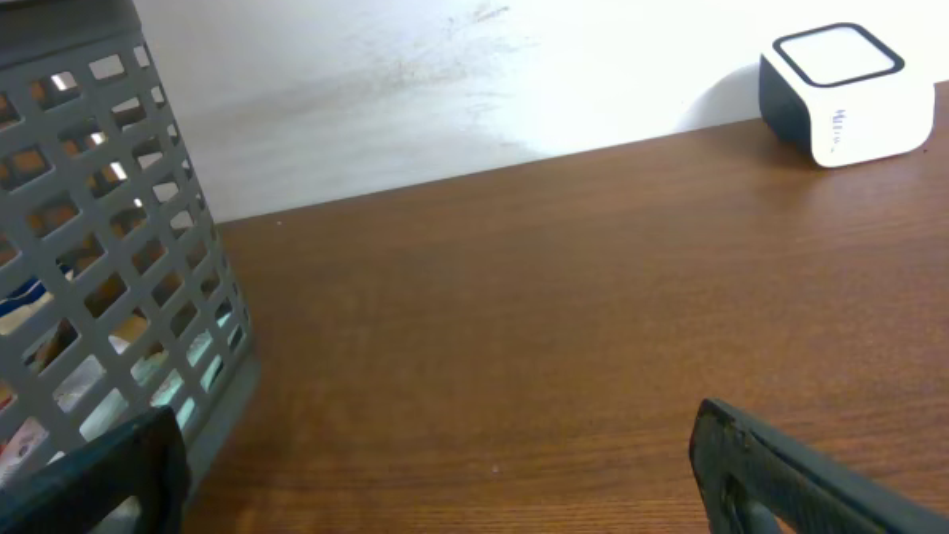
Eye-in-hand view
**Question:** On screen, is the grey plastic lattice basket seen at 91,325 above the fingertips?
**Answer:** Yes.

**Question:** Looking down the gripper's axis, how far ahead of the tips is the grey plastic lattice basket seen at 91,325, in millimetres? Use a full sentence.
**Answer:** Ignoring sideways offset, the grey plastic lattice basket seen at 91,325 is ahead of the fingertips along the gripper's pointing direction by 135mm.

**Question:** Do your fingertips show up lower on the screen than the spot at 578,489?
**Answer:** No.

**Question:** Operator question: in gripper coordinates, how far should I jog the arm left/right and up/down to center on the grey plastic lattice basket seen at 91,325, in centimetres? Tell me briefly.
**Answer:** Move 16.9cm left and 7.1cm down.

